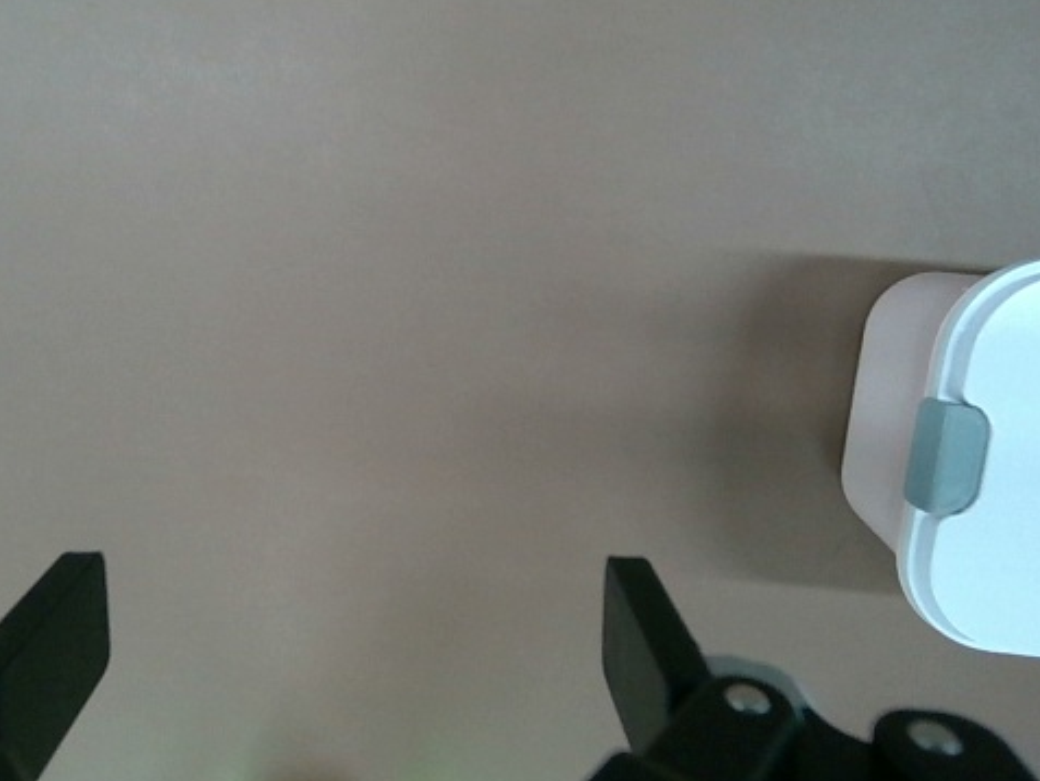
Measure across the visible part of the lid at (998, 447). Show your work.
Physical size ≈ 22.4 cm
Endpoints: (998, 273), (998, 651)
Size in pixels = 651 - 273 = 378 px
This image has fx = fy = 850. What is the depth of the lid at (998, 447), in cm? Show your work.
Depth = focal length × physical size / size in pixels = 850 × 22.4 / 378 = 50.4 cm
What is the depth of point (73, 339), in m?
0.644
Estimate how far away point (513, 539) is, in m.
0.656
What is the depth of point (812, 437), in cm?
64.1
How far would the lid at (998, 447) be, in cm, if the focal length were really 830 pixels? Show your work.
Depth = focal length × physical size / size in pixels = 830 × 22.4 / 378 = 49.2 cm
